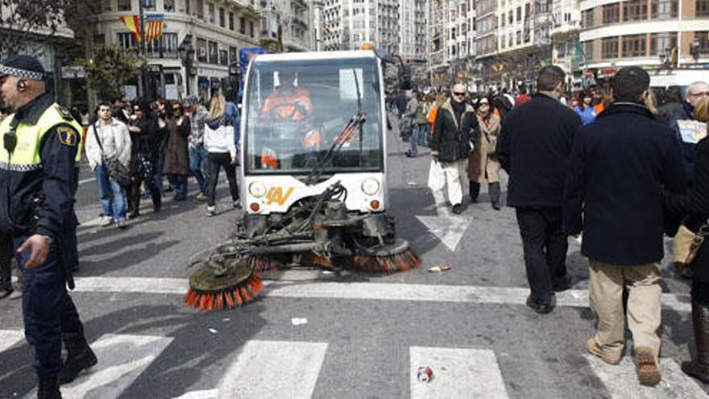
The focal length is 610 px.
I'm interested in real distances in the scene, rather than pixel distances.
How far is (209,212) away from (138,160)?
58.7 inches

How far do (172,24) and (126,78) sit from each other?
12125 millimetres

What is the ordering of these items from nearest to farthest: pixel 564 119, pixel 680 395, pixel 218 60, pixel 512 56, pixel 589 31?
pixel 680 395 → pixel 564 119 → pixel 218 60 → pixel 589 31 → pixel 512 56

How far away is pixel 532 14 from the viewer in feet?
251

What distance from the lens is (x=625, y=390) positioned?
12.9 feet

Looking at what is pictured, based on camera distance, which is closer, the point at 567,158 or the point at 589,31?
the point at 567,158

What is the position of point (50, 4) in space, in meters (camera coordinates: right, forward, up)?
(-9.11, 18.36, 5.84)

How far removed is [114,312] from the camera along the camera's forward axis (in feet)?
18.3

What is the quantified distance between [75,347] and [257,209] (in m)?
2.76

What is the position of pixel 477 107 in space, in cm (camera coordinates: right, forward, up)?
(234, 1166, 175)

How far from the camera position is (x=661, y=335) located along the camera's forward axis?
16.1 ft

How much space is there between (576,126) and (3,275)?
5.82 meters

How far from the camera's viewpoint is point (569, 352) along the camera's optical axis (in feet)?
14.9

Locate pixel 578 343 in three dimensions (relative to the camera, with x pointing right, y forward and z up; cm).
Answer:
(172, 472, -111)

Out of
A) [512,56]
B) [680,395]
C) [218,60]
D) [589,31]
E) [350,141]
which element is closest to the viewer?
[680,395]

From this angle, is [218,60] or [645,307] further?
[218,60]

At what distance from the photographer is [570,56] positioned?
224 feet

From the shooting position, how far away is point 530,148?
545 cm

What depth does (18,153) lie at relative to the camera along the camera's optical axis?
12.1 ft

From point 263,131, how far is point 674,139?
13.5 ft

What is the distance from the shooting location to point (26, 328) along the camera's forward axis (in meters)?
3.61

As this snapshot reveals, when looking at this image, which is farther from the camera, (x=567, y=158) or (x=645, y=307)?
(x=567, y=158)

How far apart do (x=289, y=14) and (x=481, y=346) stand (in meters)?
77.4
